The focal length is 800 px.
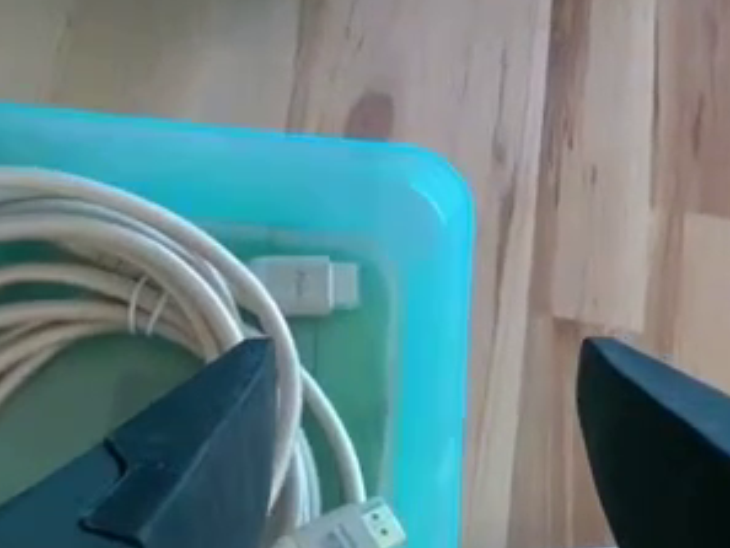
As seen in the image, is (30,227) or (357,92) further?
(357,92)

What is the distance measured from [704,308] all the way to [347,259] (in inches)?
5.27

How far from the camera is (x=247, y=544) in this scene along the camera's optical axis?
0.09 metres

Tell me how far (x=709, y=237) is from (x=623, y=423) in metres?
0.23

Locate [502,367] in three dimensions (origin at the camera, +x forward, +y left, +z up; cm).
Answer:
(27.9, -4.8, -3.2)

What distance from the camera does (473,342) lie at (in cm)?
28.0

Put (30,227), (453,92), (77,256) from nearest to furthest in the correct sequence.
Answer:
(30,227) < (77,256) < (453,92)

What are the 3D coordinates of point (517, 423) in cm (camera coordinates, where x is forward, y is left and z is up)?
(27.5, -5.2, -5.1)

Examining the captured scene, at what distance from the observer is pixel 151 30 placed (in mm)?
292

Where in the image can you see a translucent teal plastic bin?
(409, 232)

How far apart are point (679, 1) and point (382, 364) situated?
200 millimetres

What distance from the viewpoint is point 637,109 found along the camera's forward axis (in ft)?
1.02

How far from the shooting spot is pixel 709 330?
0.959 ft

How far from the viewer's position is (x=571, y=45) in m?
0.32

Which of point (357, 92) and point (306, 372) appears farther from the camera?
point (357, 92)

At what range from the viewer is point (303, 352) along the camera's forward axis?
0.27 meters

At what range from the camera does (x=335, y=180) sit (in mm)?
256

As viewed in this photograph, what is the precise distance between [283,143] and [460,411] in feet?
0.34
